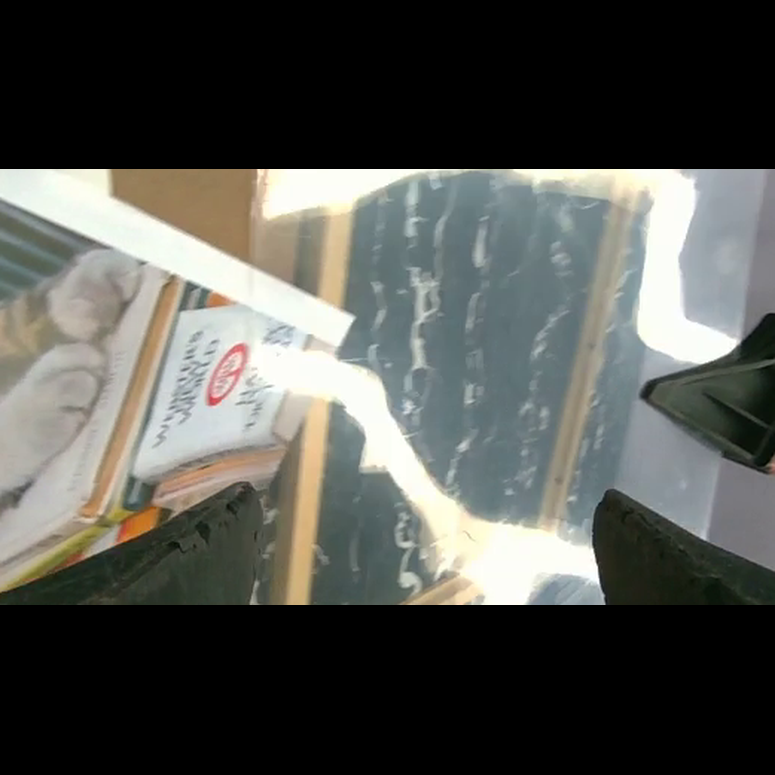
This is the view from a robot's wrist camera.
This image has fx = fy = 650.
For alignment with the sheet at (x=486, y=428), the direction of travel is right.
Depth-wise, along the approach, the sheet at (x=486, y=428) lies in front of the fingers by 22.1cm.
